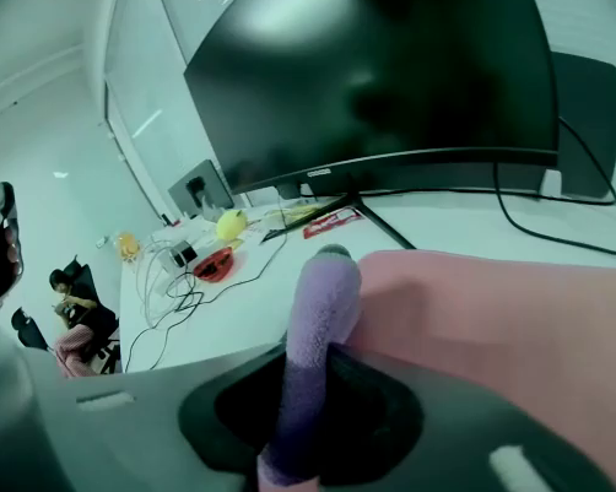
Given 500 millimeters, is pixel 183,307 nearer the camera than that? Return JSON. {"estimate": true}
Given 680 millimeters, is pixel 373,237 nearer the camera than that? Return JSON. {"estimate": true}
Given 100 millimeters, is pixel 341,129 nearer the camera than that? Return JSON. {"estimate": false}
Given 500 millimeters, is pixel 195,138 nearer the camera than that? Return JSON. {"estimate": false}
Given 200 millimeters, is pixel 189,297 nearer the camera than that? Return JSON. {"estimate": false}
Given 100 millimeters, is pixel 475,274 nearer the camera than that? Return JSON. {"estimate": false}
